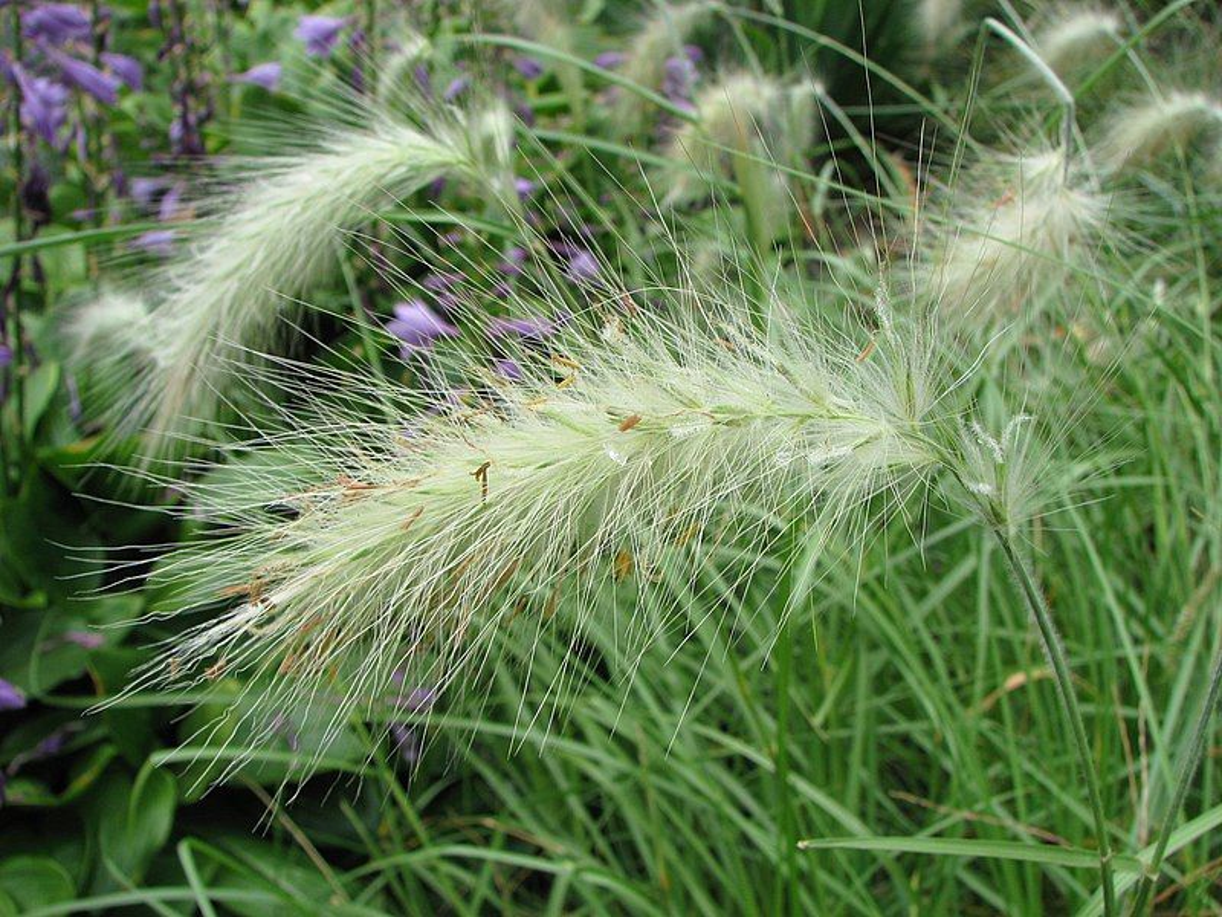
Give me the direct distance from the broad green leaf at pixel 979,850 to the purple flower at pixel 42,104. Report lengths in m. That's roughly 0.379 m.
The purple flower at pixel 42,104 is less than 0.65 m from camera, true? Yes
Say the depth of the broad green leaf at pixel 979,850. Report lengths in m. Looks like 0.274 m.
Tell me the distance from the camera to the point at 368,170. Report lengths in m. Close to 0.381 m.
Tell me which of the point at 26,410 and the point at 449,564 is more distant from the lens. It's the point at 26,410.
